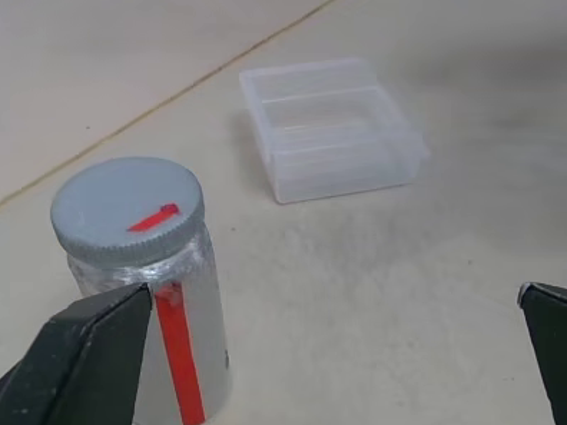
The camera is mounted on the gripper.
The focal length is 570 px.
1. Would pulling the grey lid to the right bring it closer to the centre of the photo?
[A] no [B] yes
[B] yes
2. Does the right half of the photo contain less or more of the red strip than the left half?
[A] less [B] more
[A] less
